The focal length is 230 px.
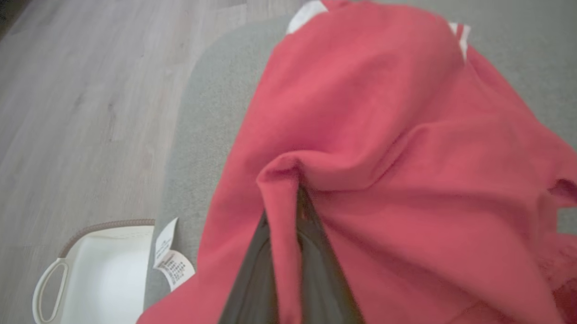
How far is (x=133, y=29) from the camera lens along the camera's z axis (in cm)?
100.0

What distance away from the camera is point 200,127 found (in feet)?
0.70

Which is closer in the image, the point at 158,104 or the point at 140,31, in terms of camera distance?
the point at 158,104

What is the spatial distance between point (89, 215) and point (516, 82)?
868 millimetres

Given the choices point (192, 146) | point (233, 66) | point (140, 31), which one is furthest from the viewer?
point (140, 31)

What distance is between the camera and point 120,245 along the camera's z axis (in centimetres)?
44.9

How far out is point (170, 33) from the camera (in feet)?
3.08

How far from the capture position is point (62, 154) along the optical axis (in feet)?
2.38

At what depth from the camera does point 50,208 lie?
63.1cm

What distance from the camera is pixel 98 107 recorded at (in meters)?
0.80

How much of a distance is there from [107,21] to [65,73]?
1.108 ft

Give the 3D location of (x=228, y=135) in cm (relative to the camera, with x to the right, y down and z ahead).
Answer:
(-5.1, -2.3, 19.7)

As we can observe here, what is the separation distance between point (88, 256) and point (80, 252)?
0.02 metres

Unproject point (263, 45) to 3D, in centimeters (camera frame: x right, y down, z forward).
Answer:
(-2.7, -12.5, 24.8)

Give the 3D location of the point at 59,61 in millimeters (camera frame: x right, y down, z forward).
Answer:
(-1031, -454, 989)

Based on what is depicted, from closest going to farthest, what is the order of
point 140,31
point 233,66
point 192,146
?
point 192,146, point 233,66, point 140,31

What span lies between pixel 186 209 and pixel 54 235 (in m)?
0.71

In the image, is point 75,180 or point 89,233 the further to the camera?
point 75,180

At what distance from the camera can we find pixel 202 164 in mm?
193

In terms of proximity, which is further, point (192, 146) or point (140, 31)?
point (140, 31)

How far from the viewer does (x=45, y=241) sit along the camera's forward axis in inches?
22.90

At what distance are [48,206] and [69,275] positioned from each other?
390mm

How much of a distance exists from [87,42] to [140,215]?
97.9 cm
